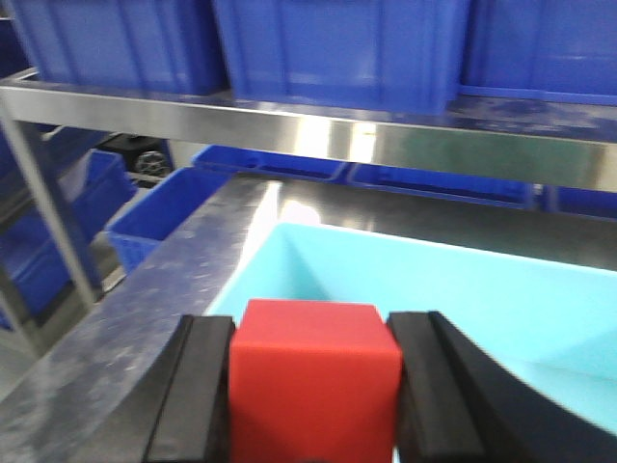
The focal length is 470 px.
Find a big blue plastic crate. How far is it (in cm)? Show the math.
Position in the image: (388, 55)
Edges: (226, 56), (461, 56)
Size in the image = 461 - 226 = 235 px
Actual size ≈ 32.7 cm
Distance from the camera = focal length * actual size / size in the image = 470 * 32.7 / 235 = 65.4 cm
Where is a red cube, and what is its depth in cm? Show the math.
Position in the image: (315, 366)
Edges: (229, 381), (399, 381)
Size in the image = 399 - 229 = 170 px
Actual size ≈ 3.3 cm
Distance from the camera = focal length * actual size / size in the image = 470 * 3.3 / 170 = 9.1 cm
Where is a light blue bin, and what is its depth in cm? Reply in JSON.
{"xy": [543, 315], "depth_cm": 37.6}
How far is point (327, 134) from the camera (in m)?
0.62
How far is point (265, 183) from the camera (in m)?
0.69
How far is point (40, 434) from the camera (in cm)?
37.4
